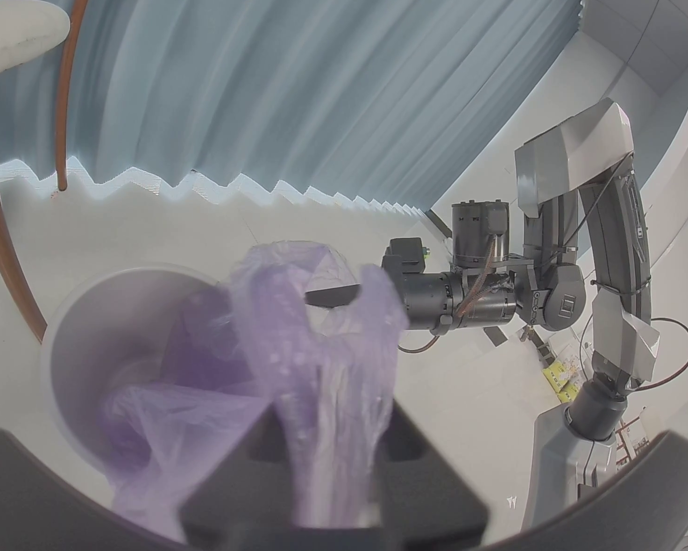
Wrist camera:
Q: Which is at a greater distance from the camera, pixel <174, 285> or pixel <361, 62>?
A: pixel <361, 62>
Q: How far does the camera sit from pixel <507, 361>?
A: around 56.1 inches
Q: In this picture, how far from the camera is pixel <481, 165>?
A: around 85.7 inches
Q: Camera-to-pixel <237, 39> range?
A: around 14.6 inches
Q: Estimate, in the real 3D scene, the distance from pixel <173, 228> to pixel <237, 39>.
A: around 20.0 inches
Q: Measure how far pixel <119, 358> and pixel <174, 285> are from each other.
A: around 6.9 inches
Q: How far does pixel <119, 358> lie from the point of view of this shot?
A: around 10.7 inches
